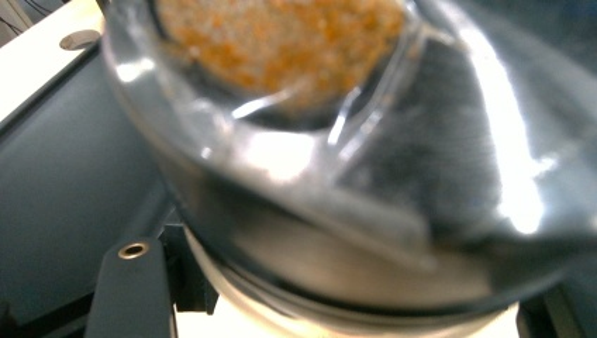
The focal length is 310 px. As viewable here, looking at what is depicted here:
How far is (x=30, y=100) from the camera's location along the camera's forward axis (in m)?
0.32

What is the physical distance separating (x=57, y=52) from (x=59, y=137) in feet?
0.51

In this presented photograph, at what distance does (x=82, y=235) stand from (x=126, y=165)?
0.228 feet

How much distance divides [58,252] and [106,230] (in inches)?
1.37

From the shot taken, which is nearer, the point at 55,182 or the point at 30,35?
the point at 55,182

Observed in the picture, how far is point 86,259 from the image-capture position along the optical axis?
0.738 ft

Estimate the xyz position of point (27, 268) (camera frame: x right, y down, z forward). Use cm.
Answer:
(-19.8, 7.2, 22.2)

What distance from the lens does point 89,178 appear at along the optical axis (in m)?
0.27

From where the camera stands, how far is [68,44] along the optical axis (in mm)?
389

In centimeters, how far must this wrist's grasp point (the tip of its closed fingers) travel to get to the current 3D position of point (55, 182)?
27.1

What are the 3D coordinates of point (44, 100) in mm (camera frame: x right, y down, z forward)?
(-277, -75, 330)

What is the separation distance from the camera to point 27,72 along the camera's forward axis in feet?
1.17

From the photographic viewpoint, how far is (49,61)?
0.37 m

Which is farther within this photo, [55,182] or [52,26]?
[52,26]

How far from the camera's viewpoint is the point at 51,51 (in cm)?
38.1

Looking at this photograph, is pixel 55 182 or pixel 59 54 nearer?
pixel 55 182

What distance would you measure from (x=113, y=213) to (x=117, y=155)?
0.06 meters

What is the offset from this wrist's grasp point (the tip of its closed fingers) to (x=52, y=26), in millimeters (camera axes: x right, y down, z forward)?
(-346, -203, 301)

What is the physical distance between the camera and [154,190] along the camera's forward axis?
0.26 metres

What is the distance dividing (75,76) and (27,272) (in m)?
0.24

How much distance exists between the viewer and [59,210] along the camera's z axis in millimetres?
250

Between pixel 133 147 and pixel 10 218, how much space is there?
0.11 m

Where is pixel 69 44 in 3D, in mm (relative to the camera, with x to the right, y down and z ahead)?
(-294, -160, 389)
